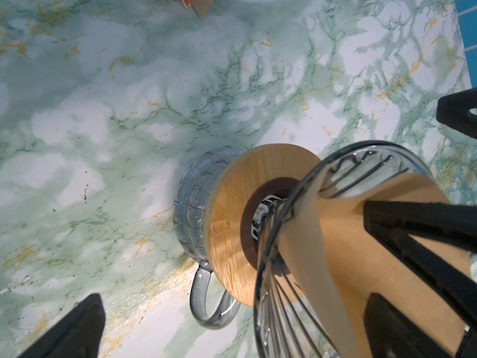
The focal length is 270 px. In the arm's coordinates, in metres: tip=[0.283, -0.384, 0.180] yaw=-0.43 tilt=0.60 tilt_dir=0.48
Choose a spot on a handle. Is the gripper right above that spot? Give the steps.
Handle: at (225, 313)
Going straight down, the gripper lands at: (159, 212)
Offset right in the picture: about 0.066 m
Offset up in the picture: about -0.101 m
Picture right, in the arm's axes = (cos(yaw), sin(yaw)) = (cos(-0.43), sin(-0.43)) = (0.909, -0.417)
Picture up, in the arm's axes = (-sin(yaw), cos(yaw)) = (0.417, 0.909)
Move = offset right * picture right + offset up * picture up = 0.066 * (0.909, -0.417) + (-0.101) * (0.417, 0.909) = (0.018, -0.119) m
Goal = tip + move = (0.283, -0.384) + (0.018, -0.119) = (0.301, -0.503) m
Distance to move = sqrt(0.018^2 + (-0.119)^2) = 0.120 m
Lined up (within 0.02 m)? 0.120 >= 0.02, so no
